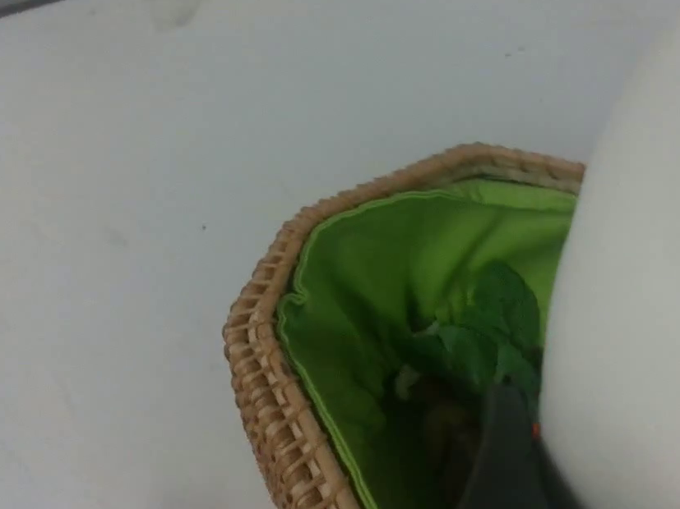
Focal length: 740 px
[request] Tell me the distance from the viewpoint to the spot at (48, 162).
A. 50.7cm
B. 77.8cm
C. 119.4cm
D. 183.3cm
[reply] A
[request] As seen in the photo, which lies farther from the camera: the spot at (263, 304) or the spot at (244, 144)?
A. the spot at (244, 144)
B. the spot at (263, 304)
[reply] A
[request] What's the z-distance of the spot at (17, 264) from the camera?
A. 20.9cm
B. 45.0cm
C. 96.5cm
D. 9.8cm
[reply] B
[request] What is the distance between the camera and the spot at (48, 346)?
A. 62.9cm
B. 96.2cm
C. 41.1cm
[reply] C
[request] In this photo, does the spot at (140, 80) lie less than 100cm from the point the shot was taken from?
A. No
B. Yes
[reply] B
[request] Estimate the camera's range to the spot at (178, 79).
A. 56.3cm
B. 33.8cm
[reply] A
